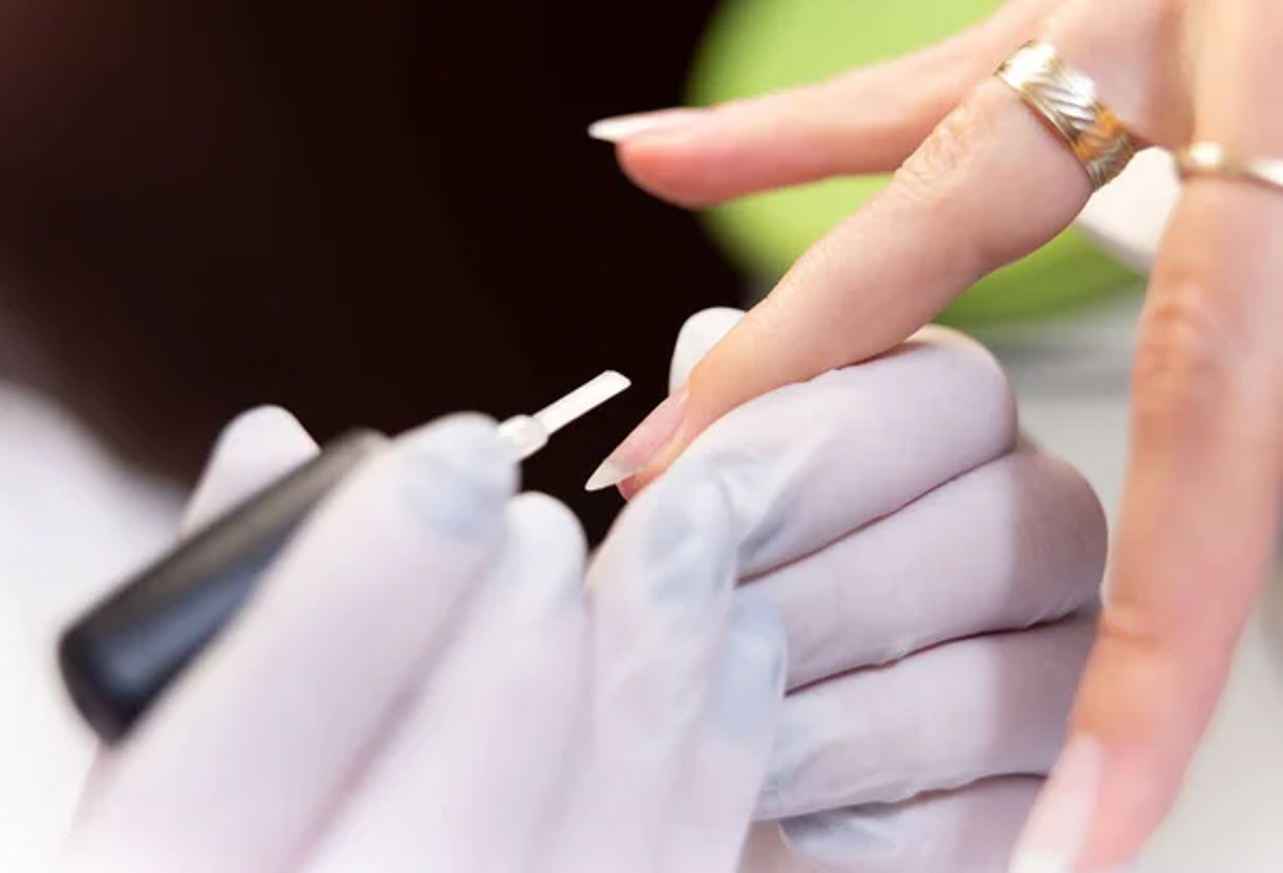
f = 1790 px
Question: Please compute the straight-line distance between the nail polish applicator at (229, 574) and the gold ring at (1070, 110).
Answer: ~0.132 metres

Question: what depth is the nail polish applicator at (229, 574) at
Answer: ~0.193 metres

Question: Longest side of the gold ring at (1070, 110) — how long?
Answer: ~0.022 metres

Question: depth from camera for the gold ring at (1070, 110)
Answer: ~0.248 metres

